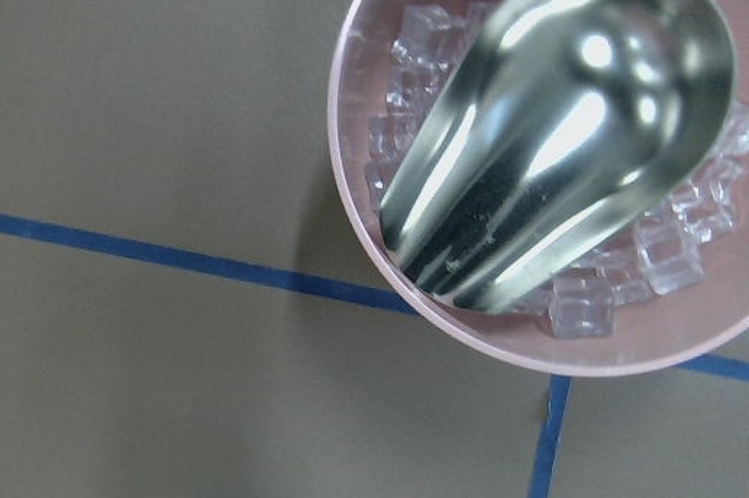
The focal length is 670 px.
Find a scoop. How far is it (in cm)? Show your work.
Location: (586, 102)
Edge pixels: (457, 71), (660, 200)
Apparent size = √((660 - 457)² + (200 - 71)²) = 241 px
Real size ≈ 9.6 cm
Depth = focal length × real size / apparent size = 670 × 9.6 / 241 = 26.7 cm
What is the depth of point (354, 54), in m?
0.292
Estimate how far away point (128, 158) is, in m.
0.351
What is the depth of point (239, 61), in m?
0.350
